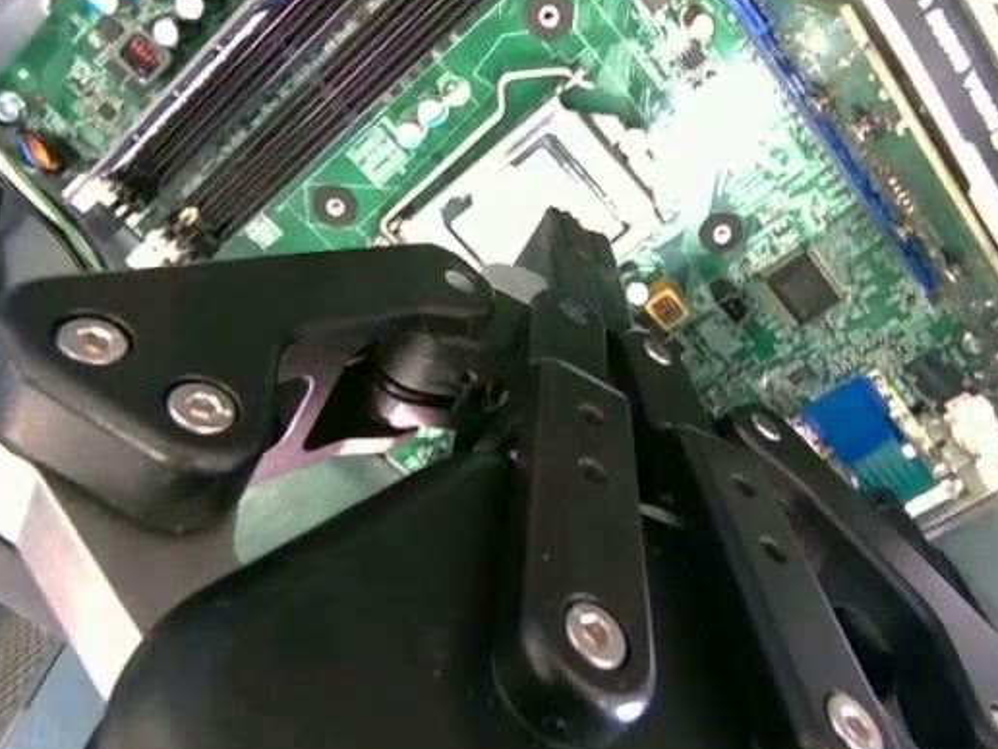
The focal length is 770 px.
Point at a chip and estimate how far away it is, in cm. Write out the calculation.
Position in the image: (801, 285)
Edges: (781, 304), (824, 274)
Apparent size = √((824 − 781)² + (304 − 274)²) = 52 px
Physical size ≈ 1.5 cm
Depth = focal length × physical size ÷ apparent size = 770 × 1.5 ÷ 52 = 22.2 cm
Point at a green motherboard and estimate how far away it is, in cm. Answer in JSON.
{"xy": [763, 266], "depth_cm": 21.9}
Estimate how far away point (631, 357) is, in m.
0.121
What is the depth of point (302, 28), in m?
0.182
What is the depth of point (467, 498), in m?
0.080
